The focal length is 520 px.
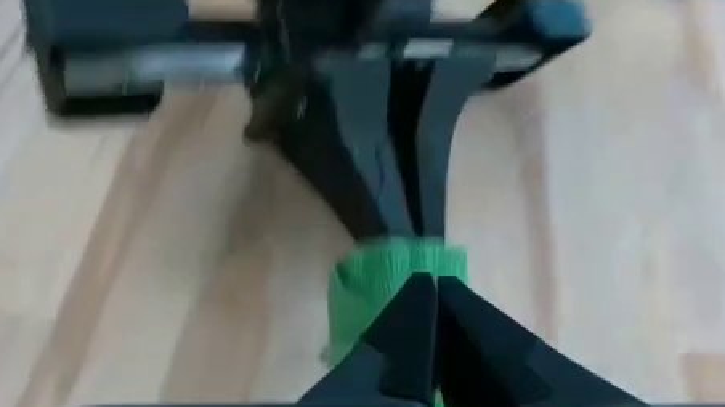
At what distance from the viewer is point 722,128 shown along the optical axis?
0.226m

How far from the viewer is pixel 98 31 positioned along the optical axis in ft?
0.383

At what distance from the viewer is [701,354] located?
0.176 metres

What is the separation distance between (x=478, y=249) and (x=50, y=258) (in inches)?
6.23

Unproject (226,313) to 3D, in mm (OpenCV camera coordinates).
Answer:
(-47, 39, 184)

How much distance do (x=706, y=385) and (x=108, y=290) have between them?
0.211 metres

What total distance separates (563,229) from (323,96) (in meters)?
0.111

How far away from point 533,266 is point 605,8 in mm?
159

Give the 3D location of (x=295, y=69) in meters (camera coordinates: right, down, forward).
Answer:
(-0.018, -0.038, 0.147)

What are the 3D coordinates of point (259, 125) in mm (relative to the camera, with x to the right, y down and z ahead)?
(-35, -27, 181)

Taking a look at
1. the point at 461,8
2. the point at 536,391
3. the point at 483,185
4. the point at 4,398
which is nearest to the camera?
the point at 536,391

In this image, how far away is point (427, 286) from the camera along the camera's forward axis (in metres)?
0.099

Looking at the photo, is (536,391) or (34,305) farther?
(34,305)

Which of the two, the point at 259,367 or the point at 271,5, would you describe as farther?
the point at 259,367

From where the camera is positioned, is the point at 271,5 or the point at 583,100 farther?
the point at 583,100

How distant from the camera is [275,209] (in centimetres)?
20.5

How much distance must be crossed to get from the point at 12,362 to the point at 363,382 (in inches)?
6.45

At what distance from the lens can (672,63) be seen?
246 mm

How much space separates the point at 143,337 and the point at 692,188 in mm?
222

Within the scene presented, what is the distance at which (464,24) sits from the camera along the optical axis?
0.576ft

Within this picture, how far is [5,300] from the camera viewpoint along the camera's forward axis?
185 millimetres

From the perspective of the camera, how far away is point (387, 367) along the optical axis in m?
0.066

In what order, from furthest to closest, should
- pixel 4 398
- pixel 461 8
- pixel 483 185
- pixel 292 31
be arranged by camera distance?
pixel 461 8 > pixel 483 185 > pixel 4 398 > pixel 292 31
